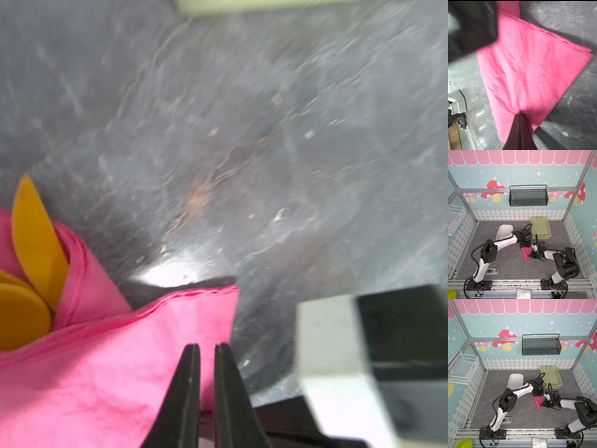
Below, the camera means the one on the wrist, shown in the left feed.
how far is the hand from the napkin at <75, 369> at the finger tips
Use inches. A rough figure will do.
2
